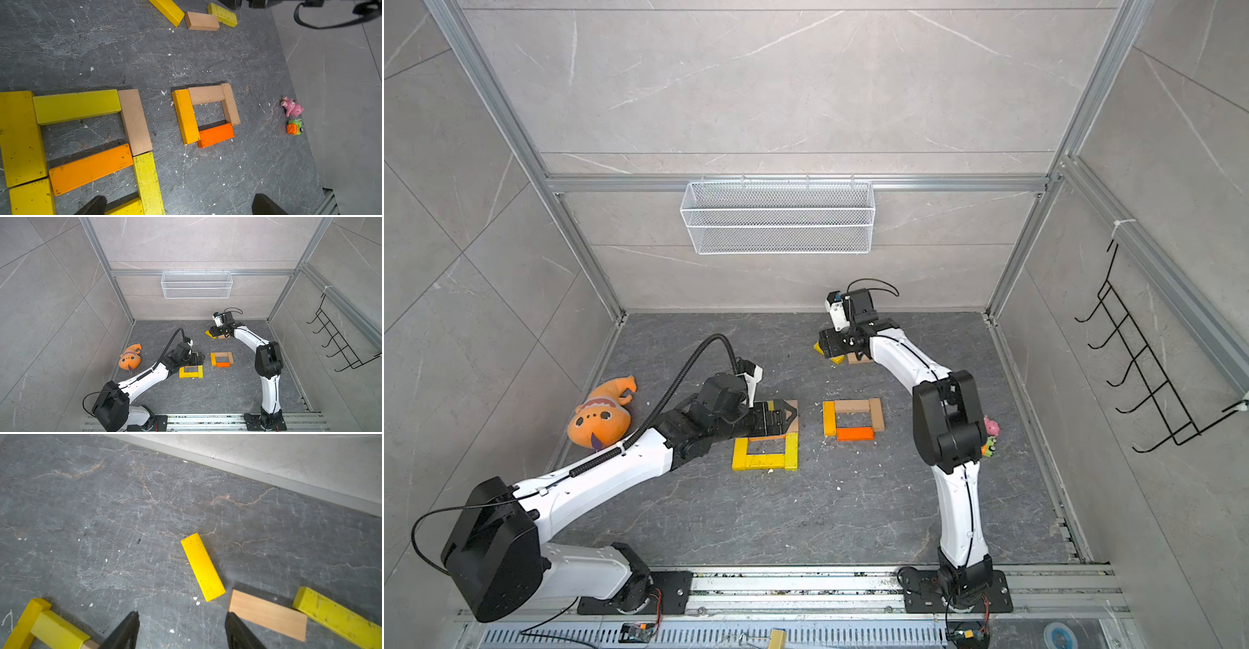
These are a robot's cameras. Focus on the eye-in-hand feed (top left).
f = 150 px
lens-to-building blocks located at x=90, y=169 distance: 182 mm
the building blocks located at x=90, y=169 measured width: 28 mm
